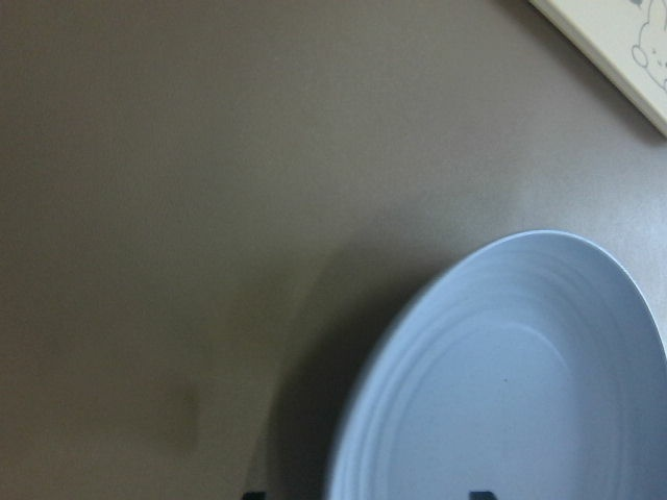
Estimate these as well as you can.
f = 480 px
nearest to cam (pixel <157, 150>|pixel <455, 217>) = pixel <157, 150>
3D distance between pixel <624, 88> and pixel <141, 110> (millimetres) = 292
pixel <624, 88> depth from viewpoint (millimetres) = 306
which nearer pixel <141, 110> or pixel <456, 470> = pixel <141, 110>
